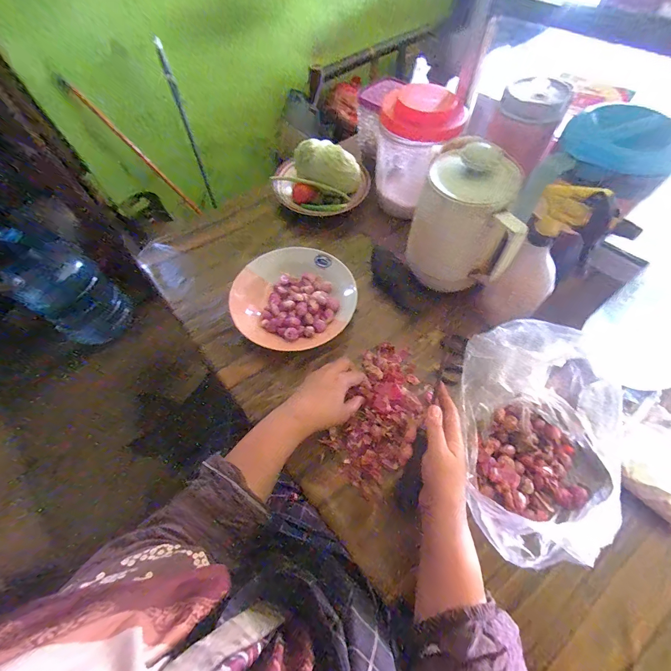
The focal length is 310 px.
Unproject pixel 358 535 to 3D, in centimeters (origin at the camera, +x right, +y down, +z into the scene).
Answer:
(2.8, 24.3, 38.3)

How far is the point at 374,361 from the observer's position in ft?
1.58

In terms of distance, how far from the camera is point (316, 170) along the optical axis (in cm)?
61.2

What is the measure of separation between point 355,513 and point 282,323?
28.2 cm

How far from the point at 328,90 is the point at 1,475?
78.69 inches

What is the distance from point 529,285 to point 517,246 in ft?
0.26

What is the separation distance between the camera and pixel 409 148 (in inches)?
20.81

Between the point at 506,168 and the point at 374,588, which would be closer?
the point at 374,588

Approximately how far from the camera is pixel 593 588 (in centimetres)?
36.2

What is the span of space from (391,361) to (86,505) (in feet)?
1.28

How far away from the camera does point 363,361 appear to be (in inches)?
19.10

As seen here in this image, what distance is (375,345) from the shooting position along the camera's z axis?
0.51 metres

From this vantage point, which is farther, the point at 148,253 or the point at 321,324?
the point at 148,253

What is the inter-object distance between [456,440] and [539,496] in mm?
133

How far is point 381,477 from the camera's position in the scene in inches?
16.12

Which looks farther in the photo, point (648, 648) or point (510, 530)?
point (648, 648)

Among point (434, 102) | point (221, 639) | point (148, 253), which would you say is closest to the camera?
point (221, 639)

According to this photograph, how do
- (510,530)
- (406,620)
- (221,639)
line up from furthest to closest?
(406,620), (510,530), (221,639)

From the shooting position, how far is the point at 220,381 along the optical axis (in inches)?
18.55

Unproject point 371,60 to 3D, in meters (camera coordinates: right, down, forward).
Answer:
(0.188, -1.459, 1.666)

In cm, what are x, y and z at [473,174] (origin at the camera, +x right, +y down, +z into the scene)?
(17.4, -20.2, 39.5)

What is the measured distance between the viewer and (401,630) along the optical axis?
31.2 cm

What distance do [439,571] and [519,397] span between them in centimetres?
24.1
